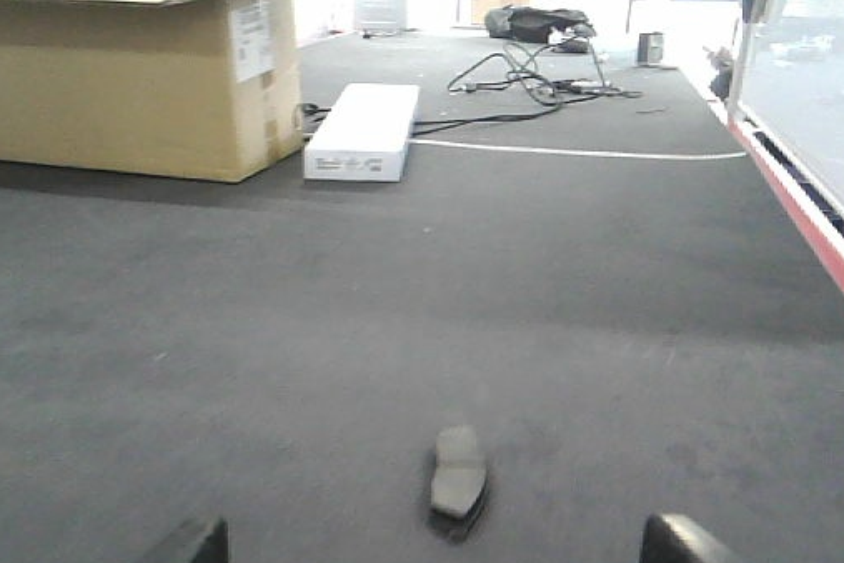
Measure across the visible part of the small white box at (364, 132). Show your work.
Real size ~ 14.8 cm
Edge pixels: (317, 130), (410, 134)
Size in the image = sqrt((410 - 317)**2 + (134 - 130)**2) = 93 px
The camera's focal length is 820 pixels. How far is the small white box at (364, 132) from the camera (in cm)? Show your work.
Distance = focal length * real size / size in the image = 820 * 14.8 / 93 = 130.5 cm
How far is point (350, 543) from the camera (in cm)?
48.4
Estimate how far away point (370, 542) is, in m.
0.485
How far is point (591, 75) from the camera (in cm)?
227.5
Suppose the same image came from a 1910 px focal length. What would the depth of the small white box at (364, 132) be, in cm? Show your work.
Distance = focal length * real size / size in the image = 1910 * 14.8 / 93 = 304.0 cm
